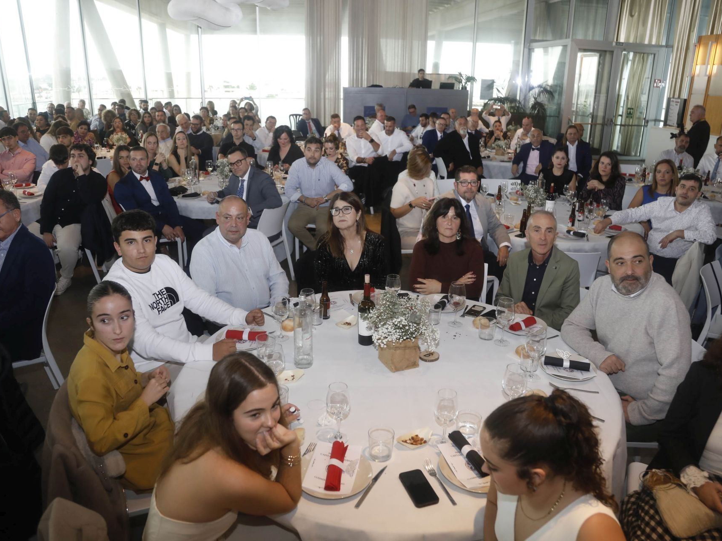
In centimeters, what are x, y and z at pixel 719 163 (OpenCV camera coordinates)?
(488, -146, 699)

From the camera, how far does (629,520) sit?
6.19 ft

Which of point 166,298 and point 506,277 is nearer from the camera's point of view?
point 166,298

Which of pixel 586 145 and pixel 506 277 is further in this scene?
pixel 586 145

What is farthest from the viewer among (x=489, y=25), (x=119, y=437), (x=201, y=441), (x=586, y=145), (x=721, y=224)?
(x=489, y=25)

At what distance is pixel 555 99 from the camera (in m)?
13.4

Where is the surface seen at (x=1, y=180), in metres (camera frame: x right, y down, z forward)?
(-4.30, -1.08, 6.28)

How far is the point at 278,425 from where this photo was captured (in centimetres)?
161

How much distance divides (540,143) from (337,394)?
21.3 feet

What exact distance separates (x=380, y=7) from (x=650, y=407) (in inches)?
596

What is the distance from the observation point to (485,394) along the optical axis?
2.10m

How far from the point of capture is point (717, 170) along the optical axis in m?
7.05

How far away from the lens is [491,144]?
10926 millimetres

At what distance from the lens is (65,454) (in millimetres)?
1580

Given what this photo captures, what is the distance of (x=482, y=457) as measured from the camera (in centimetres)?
170

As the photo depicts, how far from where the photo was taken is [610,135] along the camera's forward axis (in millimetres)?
13294

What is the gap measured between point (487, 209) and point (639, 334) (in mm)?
2454

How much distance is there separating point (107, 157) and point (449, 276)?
289 inches

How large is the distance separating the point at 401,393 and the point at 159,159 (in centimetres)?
608

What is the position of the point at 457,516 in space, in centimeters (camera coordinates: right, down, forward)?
(29, 73, 154)

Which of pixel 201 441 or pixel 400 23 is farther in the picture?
pixel 400 23

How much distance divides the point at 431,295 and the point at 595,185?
11.1 ft

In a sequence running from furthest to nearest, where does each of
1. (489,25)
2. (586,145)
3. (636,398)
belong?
(489,25), (586,145), (636,398)
